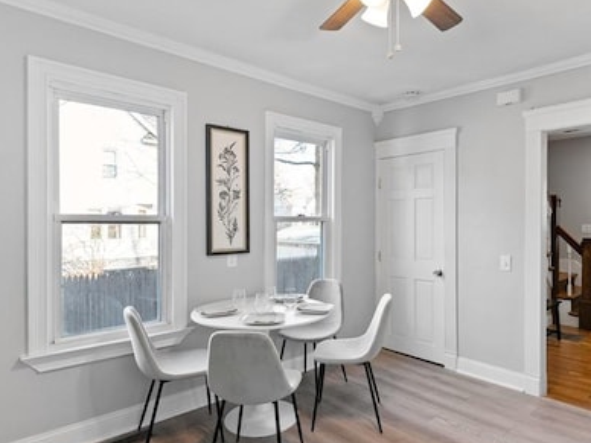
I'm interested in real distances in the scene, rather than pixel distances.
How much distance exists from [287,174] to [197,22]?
145 cm

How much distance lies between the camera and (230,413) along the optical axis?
9.88 ft

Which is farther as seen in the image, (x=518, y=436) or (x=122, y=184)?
(x=122, y=184)

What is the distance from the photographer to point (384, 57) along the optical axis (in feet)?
10.7

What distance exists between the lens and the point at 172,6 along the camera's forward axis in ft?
8.86

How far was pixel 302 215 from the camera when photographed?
4011 millimetres

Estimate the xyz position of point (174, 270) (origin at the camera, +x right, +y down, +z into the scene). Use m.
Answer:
(-0.82, 0.34, 3.16)

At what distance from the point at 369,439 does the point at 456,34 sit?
2633mm

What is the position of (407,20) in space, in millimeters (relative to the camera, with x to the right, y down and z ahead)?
(695, -1224, 2711)

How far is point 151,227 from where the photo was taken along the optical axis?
3171mm

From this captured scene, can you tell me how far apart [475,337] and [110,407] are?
2.83 meters

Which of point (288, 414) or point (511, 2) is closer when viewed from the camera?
point (511, 2)

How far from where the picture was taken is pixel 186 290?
321 centimetres

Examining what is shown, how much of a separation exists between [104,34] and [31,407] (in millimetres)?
2236

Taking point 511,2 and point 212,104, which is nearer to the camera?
point 511,2

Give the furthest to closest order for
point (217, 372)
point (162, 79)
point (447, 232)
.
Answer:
point (447, 232), point (162, 79), point (217, 372)

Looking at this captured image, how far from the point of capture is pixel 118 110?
307 cm

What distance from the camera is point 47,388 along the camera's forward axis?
268cm

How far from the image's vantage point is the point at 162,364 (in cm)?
274

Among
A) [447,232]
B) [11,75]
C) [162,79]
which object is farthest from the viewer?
[447,232]

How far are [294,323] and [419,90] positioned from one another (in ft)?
8.29

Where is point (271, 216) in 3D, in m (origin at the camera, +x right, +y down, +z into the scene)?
(-0.18, -0.03, 3.72)

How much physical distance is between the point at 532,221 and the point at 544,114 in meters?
0.81
